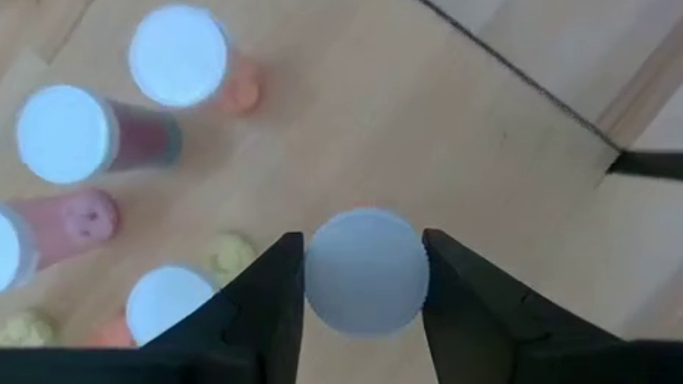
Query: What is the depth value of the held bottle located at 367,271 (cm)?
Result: 9.6
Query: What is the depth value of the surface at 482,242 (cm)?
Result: 19.1
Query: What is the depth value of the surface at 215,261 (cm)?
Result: 19.2
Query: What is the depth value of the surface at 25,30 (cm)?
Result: 22.4
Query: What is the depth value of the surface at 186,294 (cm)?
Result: 12.8
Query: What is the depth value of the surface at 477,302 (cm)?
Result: 7.4
